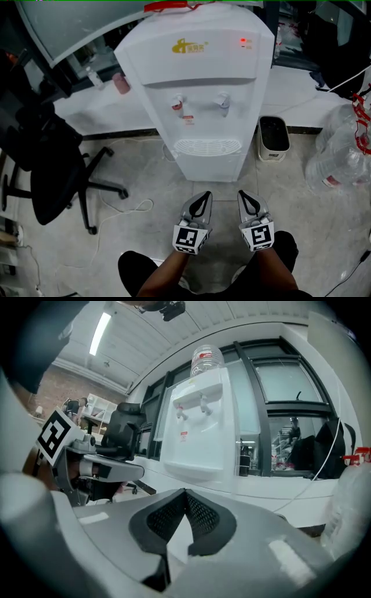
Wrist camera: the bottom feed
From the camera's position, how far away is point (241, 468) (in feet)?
1.976

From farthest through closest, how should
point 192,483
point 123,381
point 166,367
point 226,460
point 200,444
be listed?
1. point 123,381
2. point 166,367
3. point 200,444
4. point 192,483
5. point 226,460

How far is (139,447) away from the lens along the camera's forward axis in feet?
6.764

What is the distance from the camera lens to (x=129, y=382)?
2.350m

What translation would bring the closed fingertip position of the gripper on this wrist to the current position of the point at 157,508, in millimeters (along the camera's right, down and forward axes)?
(-15, -5, -47)

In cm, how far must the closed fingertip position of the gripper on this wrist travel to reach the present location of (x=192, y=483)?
16.4

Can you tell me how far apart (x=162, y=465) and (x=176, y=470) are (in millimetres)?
91

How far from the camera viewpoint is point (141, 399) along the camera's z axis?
222.9cm

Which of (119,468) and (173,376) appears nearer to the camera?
(119,468)

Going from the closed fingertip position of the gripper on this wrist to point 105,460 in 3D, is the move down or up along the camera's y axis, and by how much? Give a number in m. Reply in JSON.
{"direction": "up", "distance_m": 0.033}

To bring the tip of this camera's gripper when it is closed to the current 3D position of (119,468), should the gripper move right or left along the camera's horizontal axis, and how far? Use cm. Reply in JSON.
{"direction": "left", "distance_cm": 9.1}

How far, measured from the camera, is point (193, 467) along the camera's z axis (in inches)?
9.55

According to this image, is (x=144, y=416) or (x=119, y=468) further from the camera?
(x=144, y=416)

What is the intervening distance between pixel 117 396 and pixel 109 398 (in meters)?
0.286

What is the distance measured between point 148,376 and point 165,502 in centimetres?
295.3

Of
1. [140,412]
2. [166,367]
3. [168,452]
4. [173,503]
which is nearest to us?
[173,503]

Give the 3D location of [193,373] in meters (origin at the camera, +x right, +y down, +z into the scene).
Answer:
(0.046, -0.442, 0.440)

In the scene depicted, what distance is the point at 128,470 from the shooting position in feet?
0.390

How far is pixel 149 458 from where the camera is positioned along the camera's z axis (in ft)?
4.949

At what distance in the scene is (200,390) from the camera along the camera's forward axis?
307 mm

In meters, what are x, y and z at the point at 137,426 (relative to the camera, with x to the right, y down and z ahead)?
(-0.428, -0.181, 0.715)

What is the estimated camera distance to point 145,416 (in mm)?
1109

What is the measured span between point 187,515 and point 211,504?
4.5 centimetres

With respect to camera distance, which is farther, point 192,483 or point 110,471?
point 192,483

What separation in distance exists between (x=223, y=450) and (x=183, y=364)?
228.9 centimetres

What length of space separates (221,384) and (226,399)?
0.242 ft

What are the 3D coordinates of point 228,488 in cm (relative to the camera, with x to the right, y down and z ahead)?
(10.8, 10.5, 19.6)
